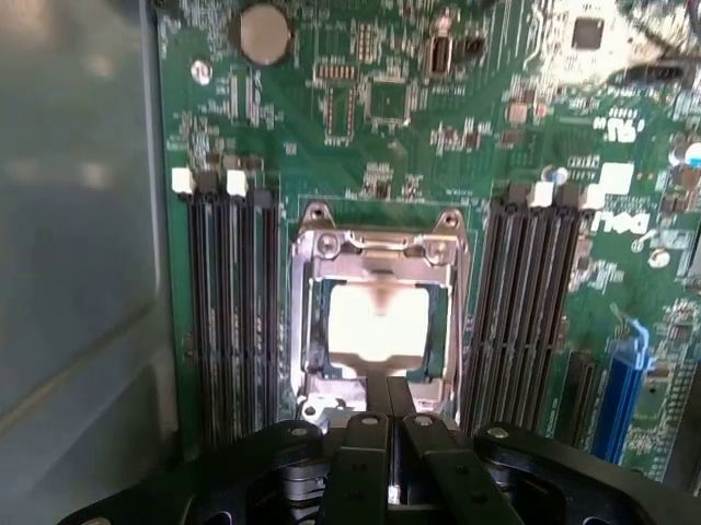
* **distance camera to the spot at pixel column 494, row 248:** 7 inches
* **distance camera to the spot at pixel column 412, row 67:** 6 inches
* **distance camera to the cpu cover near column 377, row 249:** 7 inches
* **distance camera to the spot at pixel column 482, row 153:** 7 inches
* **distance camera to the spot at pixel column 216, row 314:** 7 inches
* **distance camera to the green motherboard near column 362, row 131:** 7 inches
